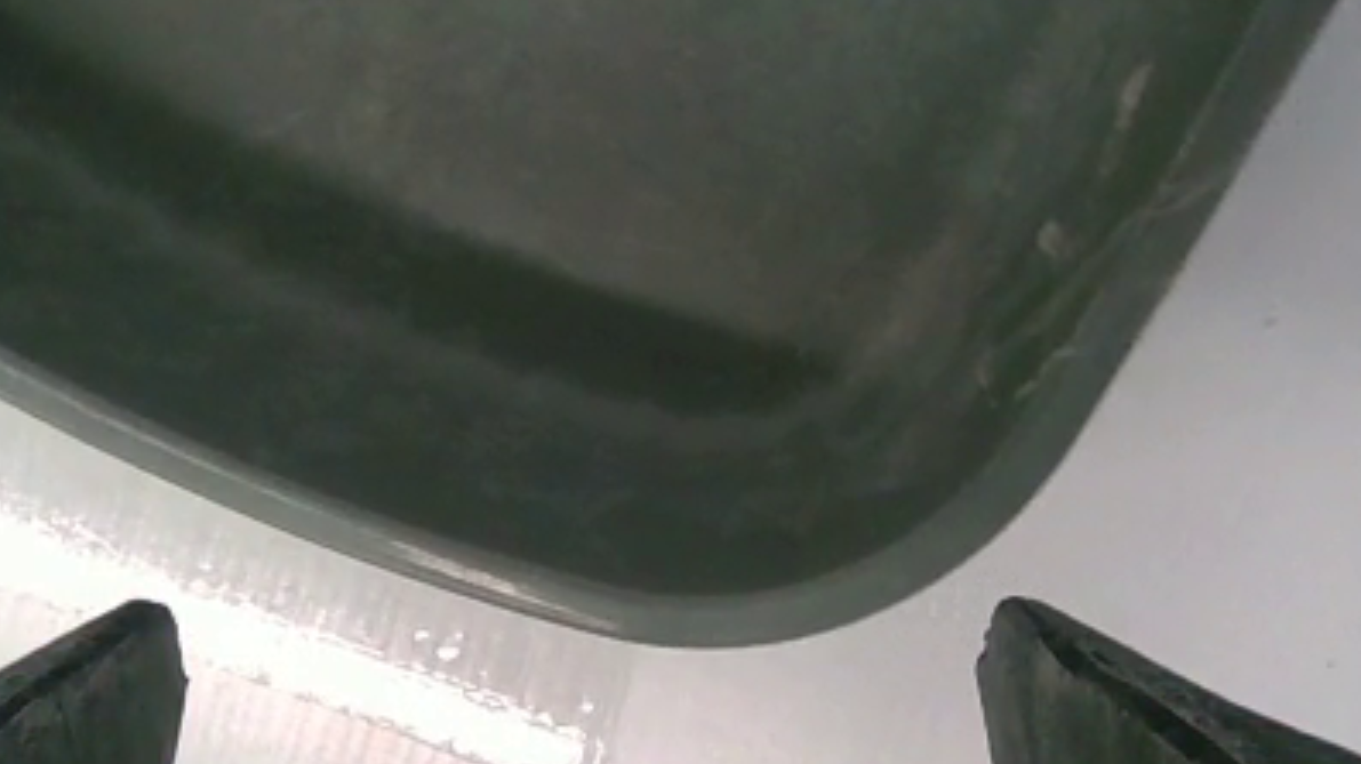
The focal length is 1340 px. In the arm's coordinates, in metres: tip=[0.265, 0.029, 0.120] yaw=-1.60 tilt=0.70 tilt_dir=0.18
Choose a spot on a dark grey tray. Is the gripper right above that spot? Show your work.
Dark grey tray: at (601, 138)
Where the gripper would land: (665, 461)
Gap right in the image ≈ -0.014 m
Gap up in the image ≈ 0.056 m
Image right, in the arm's axes = (cos(yaw), sin(yaw)) = (cos(-1.60), sin(-1.60)) = (-0.029, -1.000)
Image up, in the arm's axes = (-sin(yaw), cos(yaw)) = (1.000, -0.029)
Move = gap right × image right + gap up × image up = -0.014 × (-0.029, -1.000) + 0.056 × (1.000, -0.029) = (0.056, 0.012) m
Target = tip + move = (0.265, 0.029) + (0.056, 0.012) = (0.321, 0.041) m
Length of the move = √(0.056² + 0.012²) = 0.057 m
Lined up (within 0.02 m)? 0.057 ≥ 0.02, so no
